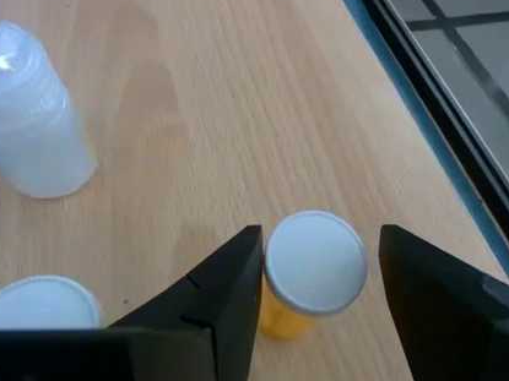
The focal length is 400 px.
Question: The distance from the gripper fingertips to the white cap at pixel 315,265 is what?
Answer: 1.3 centimeters

